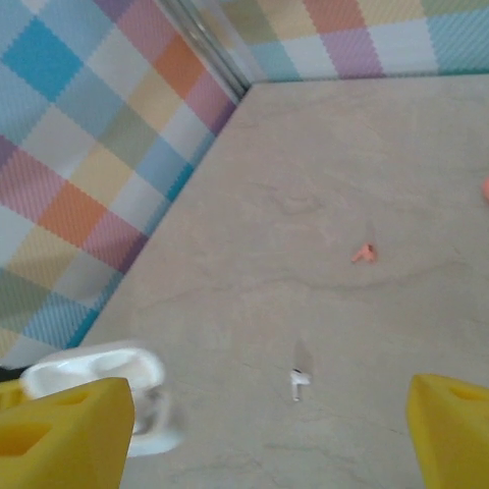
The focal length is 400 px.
Is the salmon-pink bud seen at (364, 253) closest to the right or left edge of the photo? right
A graduated filter darkens the photo progressively toward its top edge. Which of the white bud seen at (297, 382) or the salmon-pink bud seen at (364, 253) gets darkened more? the salmon-pink bud
If a level laser beam moves downward across the image from its top, which of the salmon-pink bud seen at (364, 253) or the white bud seen at (297, 382) does it cross first? the salmon-pink bud
